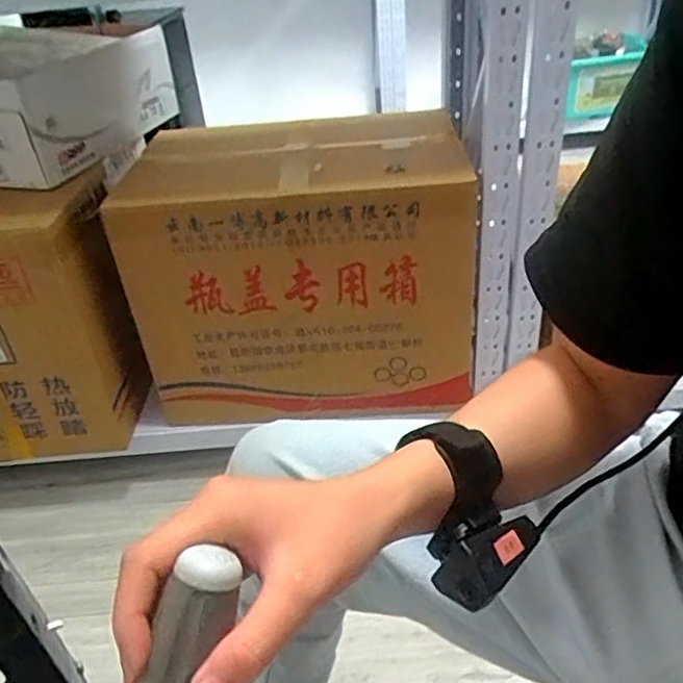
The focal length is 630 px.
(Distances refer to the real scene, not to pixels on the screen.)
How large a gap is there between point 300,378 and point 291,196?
1.174ft

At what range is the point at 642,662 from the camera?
0.39 metres

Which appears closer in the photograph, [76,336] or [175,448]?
[76,336]

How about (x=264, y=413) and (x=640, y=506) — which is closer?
(x=640, y=506)

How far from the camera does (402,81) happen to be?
2.40m

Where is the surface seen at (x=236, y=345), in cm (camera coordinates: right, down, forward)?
(-18.9, 0.7, 114.8)

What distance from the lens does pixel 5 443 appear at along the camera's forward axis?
1.25m

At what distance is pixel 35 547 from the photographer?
1.26 metres

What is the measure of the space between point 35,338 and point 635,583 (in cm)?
105.5

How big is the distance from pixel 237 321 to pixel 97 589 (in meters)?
0.56

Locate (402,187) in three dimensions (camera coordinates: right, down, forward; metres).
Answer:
(0.098, -0.247, 1.019)

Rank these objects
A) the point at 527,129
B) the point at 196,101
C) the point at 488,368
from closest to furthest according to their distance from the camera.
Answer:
the point at 527,129 → the point at 488,368 → the point at 196,101

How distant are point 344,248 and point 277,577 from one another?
805mm

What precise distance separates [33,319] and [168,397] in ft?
0.90

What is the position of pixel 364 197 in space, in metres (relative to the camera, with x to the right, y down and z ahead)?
(0.036, -0.223, 0.982)

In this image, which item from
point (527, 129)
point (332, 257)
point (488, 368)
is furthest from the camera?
point (488, 368)

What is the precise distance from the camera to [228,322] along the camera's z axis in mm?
1123

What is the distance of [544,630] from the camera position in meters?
0.44

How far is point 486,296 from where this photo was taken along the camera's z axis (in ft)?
3.50

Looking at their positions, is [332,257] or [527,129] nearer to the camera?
[527,129]

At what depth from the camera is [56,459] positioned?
1342 mm

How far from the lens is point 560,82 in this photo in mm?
855

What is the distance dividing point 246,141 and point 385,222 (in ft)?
1.32
